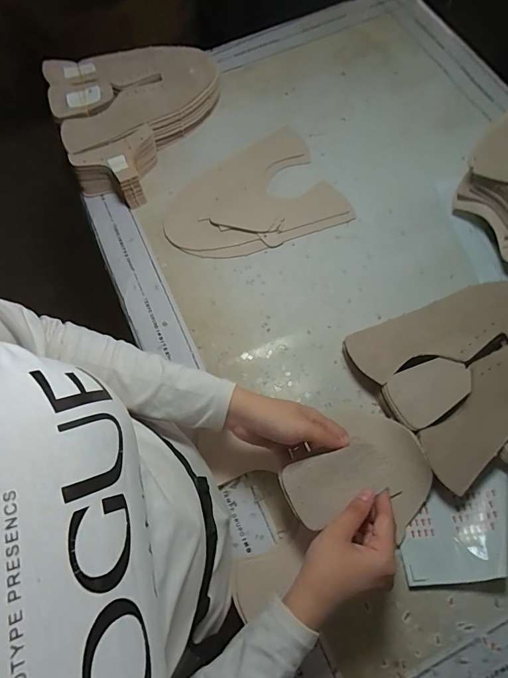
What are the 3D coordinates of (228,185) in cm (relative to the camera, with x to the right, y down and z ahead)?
(-4.0, -24.0, 59.9)

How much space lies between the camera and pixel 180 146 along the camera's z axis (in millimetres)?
632

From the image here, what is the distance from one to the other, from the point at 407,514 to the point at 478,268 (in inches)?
14.03

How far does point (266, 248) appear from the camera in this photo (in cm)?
56.4

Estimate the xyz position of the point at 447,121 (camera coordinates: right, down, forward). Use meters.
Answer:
(0.319, -0.359, 0.631)

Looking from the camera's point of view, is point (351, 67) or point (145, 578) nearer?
point (145, 578)

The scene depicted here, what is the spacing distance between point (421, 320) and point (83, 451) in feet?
1.360

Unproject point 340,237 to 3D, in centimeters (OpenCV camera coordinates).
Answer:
(12.8, -15.0, 56.7)

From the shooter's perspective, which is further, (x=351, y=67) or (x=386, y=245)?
(x=351, y=67)

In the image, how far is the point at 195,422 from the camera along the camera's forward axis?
0.376 meters

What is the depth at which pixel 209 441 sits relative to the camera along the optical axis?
0.458 m

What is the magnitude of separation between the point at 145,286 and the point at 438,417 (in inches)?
16.50

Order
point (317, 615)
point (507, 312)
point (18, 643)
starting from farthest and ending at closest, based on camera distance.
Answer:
point (507, 312)
point (317, 615)
point (18, 643)

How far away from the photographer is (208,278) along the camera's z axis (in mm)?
552

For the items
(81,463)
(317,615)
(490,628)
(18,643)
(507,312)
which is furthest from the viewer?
(507,312)

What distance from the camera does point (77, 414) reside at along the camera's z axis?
196 millimetres

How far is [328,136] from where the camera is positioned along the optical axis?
629 mm

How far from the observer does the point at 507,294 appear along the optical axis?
476 millimetres

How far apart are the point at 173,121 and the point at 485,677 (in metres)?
0.801

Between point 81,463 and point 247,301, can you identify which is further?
point 247,301

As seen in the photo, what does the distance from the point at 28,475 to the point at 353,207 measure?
548 millimetres

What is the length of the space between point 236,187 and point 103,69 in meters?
0.290

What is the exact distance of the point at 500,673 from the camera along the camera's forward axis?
38.6cm
